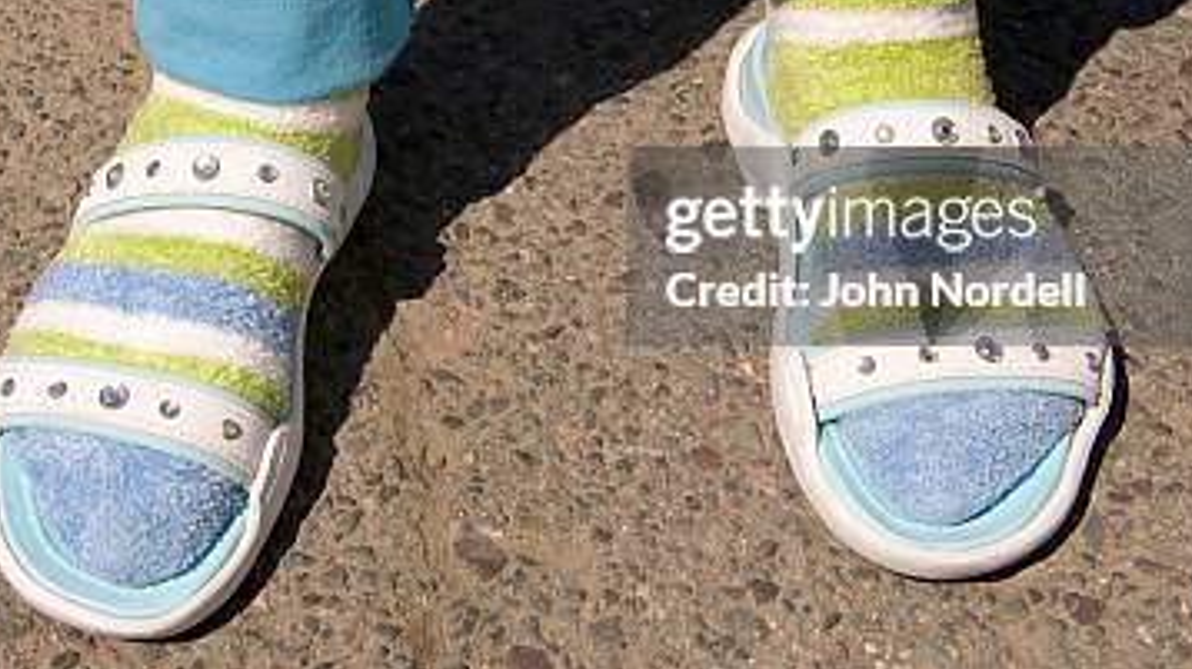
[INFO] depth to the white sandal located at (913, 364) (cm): 99.6
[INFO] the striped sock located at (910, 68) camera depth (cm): 105.9
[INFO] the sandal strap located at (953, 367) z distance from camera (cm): 99.5
